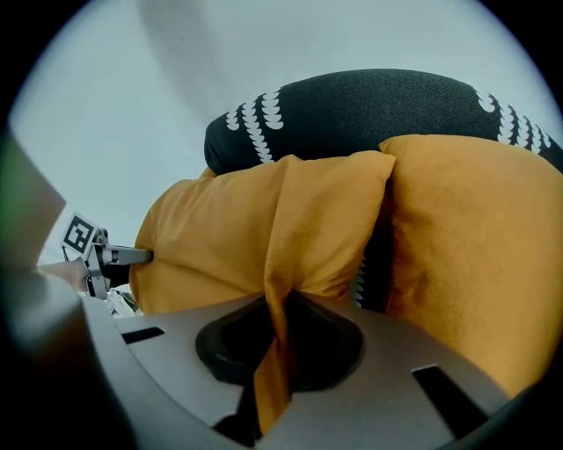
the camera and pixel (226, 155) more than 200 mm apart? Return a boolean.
true
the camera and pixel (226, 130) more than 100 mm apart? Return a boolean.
true
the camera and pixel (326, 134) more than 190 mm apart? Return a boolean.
true
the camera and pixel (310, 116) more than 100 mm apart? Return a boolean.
true
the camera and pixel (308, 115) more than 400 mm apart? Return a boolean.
false
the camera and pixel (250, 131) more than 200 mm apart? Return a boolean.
true
